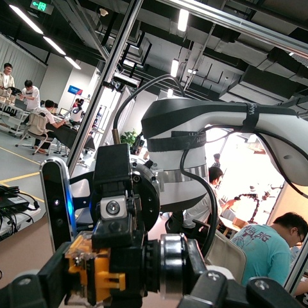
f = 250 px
The distance between the lens and the orange switch at 92,270 is 12.4 centimetres.
Measured from the camera, pixel 137,216 is 16.5 centimetres away.
In this image, the depth of pixel 176,259 is roughly 13.0 centimetres.
